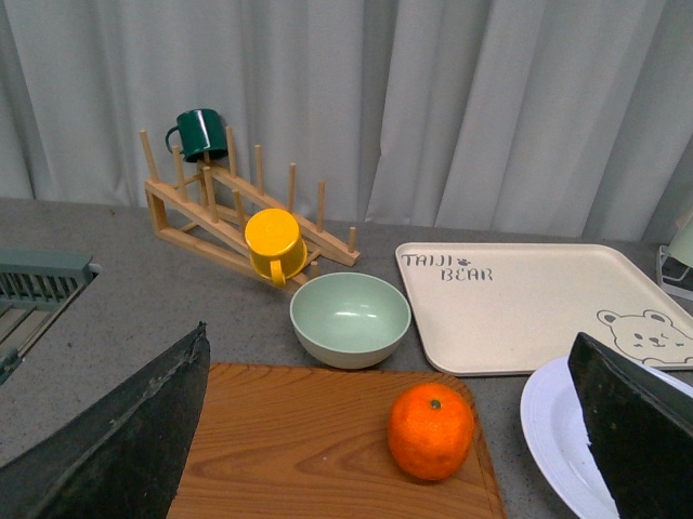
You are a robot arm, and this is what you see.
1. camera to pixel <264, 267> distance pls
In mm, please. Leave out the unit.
540
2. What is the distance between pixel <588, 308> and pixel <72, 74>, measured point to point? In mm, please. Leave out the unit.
838
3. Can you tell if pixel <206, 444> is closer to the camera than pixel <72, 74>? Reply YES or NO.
YES
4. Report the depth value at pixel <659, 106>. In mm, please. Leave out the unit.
660
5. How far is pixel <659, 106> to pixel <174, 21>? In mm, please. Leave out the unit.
739
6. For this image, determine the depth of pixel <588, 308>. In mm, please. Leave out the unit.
600
